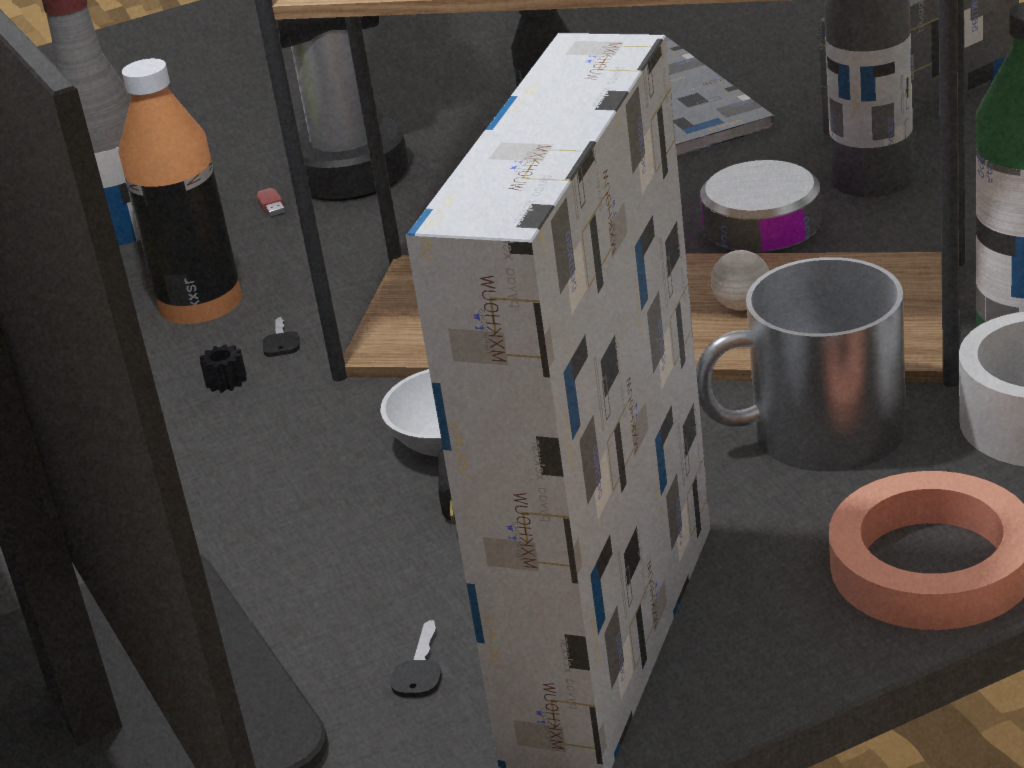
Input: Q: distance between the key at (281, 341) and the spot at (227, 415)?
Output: ~0.09m
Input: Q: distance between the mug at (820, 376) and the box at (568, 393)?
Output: ~0.30m
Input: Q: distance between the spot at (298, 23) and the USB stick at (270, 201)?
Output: ~0.15m
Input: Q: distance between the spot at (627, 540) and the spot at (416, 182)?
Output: ~0.64m
